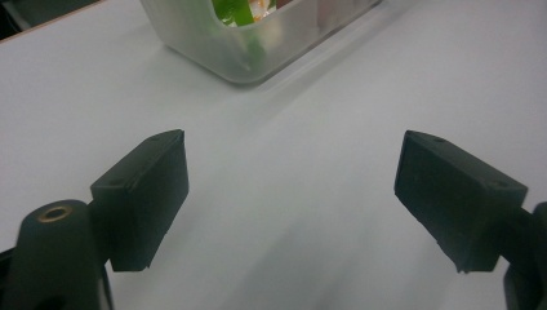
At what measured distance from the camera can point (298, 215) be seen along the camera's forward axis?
0.148 m

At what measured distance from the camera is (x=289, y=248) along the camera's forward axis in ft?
0.447

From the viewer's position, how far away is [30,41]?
30.1cm

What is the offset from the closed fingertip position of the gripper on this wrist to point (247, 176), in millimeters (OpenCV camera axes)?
(-20, 17, 58)

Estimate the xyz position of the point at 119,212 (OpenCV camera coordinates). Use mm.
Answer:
(-39, 14, 70)

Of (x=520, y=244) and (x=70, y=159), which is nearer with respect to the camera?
(x=520, y=244)

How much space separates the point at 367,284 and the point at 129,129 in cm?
18.0

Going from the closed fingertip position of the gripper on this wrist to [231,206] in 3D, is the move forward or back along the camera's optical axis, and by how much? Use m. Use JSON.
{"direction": "forward", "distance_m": 0.046}

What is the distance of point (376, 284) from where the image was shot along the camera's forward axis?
123mm

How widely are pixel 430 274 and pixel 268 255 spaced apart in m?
0.073

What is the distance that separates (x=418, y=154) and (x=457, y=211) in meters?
0.021

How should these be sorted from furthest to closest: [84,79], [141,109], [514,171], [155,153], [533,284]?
[84,79]
[141,109]
[514,171]
[155,153]
[533,284]

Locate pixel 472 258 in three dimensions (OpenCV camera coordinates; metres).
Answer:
(0.054, 0.028, 0.075)

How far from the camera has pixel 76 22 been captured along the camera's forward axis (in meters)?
0.326

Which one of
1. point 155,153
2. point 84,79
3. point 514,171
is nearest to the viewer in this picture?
point 155,153

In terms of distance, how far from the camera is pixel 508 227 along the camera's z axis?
0.069m

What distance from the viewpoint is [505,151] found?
0.164 metres

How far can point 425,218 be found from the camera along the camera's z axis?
9.0 cm

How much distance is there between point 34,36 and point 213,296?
0.357 m

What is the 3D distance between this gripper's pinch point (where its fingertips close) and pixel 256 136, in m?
0.081

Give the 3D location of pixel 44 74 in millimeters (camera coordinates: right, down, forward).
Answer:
(-212, -75, 257)

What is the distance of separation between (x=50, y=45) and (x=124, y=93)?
0.472ft

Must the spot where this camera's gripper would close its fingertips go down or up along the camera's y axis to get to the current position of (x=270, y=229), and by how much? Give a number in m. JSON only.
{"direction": "down", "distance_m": 0.042}

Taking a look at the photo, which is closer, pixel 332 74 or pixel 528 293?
pixel 528 293

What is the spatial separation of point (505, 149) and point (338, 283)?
131 mm

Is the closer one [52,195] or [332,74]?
[52,195]

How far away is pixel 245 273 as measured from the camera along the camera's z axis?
130 mm
